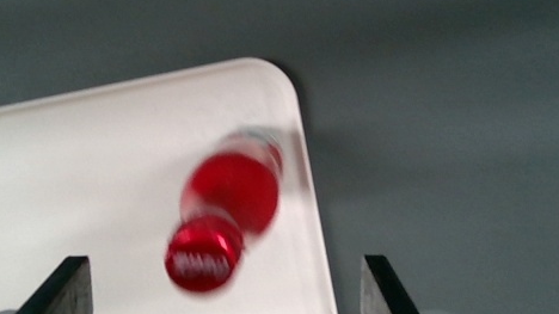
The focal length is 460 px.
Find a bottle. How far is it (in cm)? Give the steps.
Pixel: (229, 195)
Opposite edges: (187, 182), (257, 234)
Size in the image = sqrt((257 - 187)^2 + (234 - 182)^2) = 87 px
Real size ≈ 4.2 cm
Depth = focal length * real size / size in the image = 460 * 4.2 / 87 = 22.2 cm
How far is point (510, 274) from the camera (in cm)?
33.7
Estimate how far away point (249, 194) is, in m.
0.216
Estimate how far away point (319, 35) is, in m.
0.334
